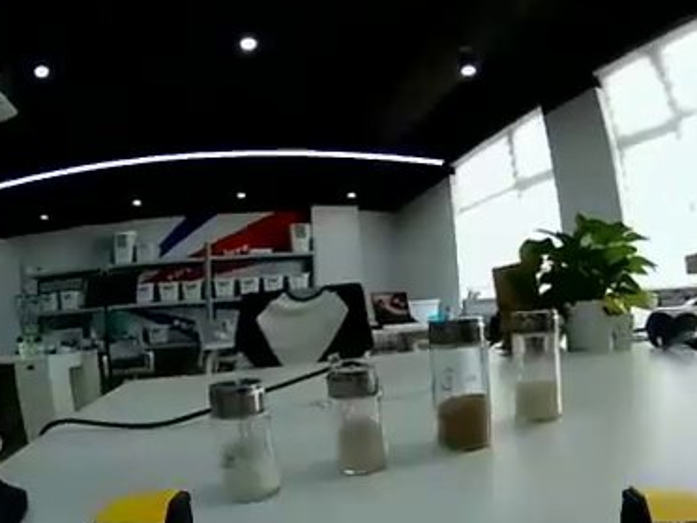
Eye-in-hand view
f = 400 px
Distance from camera to pixel <495, 29>: does it exceed 130 cm? Reply YES or NO.
YES.
Which one is closer up, pixel <469, 182> or pixel <641, 441>?
Pixel <641, 441>.
How much more distant than pixel <257, 471> is pixel <615, 368> (cm)?
32.6 cm.
Of pixel <596, 94> and pixel <163, 499>, is the latter farther from the camera? Reply YES or NO.
NO.
Calculate the distance from pixel <596, 94> to pixel <163, 499>. Measure in cm.
329.5 cm.
Measure pixel <495, 29> to pixel <641, 441>, straight line. Measure in cm.
305.3 cm.
